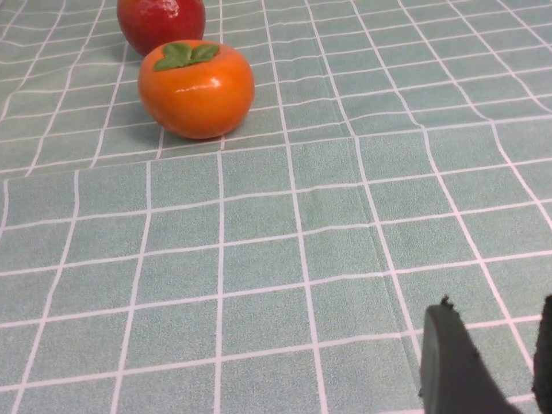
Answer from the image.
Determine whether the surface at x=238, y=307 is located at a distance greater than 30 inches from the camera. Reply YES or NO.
NO

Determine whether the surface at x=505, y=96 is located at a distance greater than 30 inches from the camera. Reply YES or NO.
NO

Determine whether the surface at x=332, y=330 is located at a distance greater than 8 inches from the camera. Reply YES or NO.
YES

